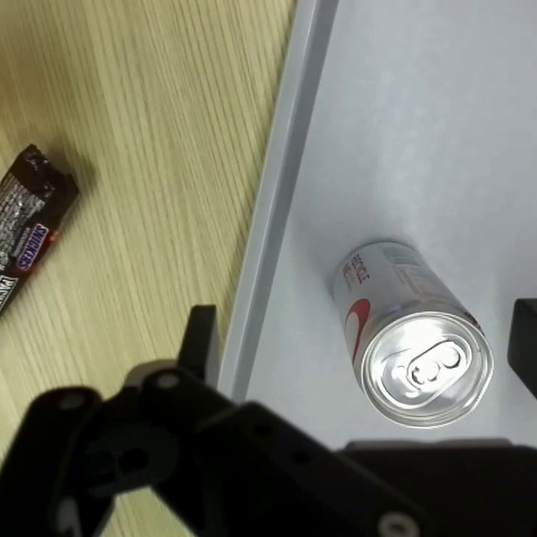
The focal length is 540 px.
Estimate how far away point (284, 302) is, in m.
0.329
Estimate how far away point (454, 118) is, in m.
0.295
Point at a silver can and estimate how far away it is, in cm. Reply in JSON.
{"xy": [421, 356], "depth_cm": 22.2}
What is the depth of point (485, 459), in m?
0.090
